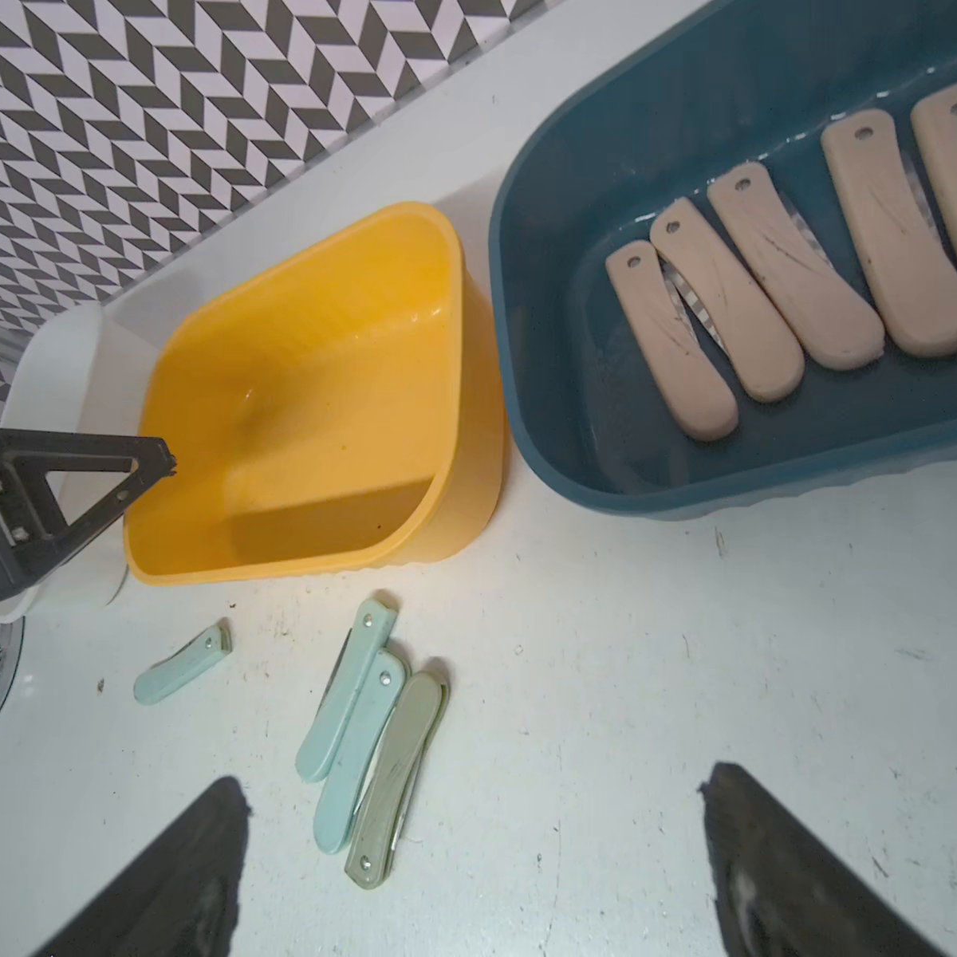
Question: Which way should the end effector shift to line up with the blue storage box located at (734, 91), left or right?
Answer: right

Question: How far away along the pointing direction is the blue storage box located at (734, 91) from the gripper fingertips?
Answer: around 0.200 m

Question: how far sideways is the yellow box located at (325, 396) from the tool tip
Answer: left 0.069 m

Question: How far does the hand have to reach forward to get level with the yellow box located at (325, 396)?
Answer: around 0.286 m

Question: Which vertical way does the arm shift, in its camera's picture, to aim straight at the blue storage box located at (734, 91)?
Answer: up

